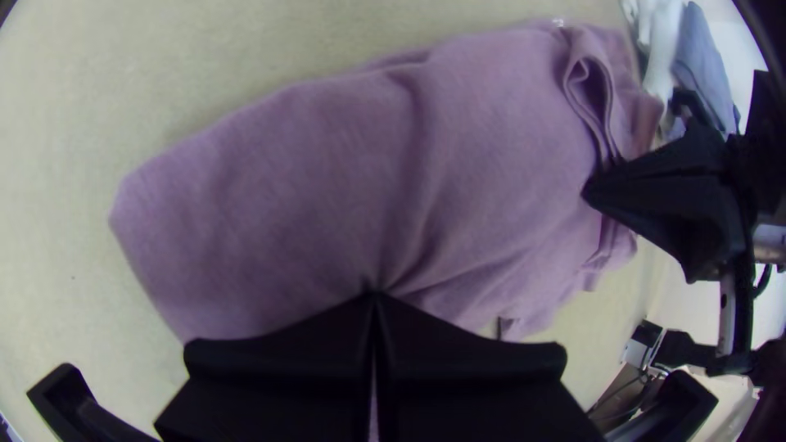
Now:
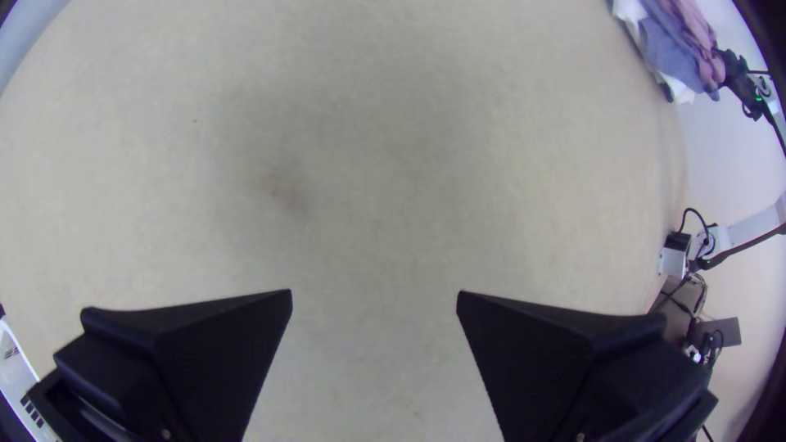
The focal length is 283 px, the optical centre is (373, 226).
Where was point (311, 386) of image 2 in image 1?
out of view
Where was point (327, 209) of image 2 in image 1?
hidden
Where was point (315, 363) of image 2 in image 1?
out of view
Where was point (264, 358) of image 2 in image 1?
on the gripper
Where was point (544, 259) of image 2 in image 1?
hidden
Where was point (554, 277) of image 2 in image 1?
hidden
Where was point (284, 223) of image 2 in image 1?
hidden
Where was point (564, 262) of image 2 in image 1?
hidden
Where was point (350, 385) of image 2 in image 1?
out of view
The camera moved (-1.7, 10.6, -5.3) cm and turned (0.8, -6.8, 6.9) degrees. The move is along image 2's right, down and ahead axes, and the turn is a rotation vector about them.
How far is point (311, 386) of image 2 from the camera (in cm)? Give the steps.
Match in image 1: out of view, so can't triangulate
Depth ≈ 18.0 cm
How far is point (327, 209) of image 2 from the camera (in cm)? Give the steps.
Match in image 1: hidden, so can't triangulate
Depth ≈ 16.6 cm
